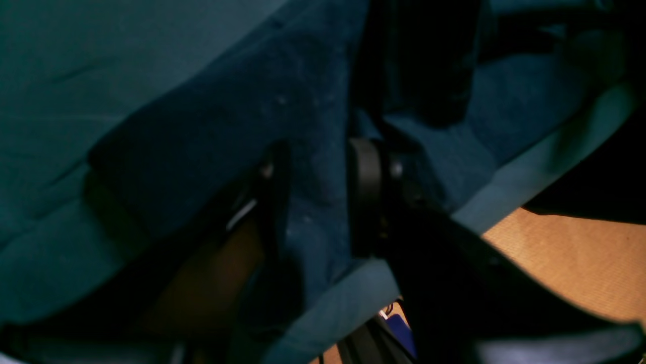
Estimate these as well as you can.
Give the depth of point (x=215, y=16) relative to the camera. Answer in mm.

159 mm

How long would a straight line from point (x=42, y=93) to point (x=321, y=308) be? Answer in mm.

205 mm

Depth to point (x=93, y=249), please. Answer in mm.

157 mm

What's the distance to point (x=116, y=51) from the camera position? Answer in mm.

155 mm

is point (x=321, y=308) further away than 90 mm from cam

Yes

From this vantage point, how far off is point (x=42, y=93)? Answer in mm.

151 mm

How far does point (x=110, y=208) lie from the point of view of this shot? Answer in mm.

158 mm

